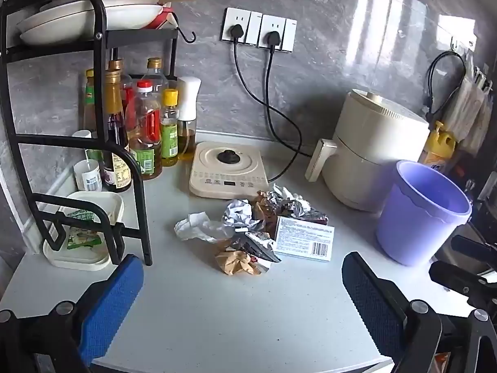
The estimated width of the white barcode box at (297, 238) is 6.2 centimeters.
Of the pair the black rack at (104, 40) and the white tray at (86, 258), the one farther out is the white tray.
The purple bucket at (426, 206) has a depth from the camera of 34.3 centimeters.
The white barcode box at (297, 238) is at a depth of 42.2 centimeters.
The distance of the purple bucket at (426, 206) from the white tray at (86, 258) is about 56.0 centimeters.
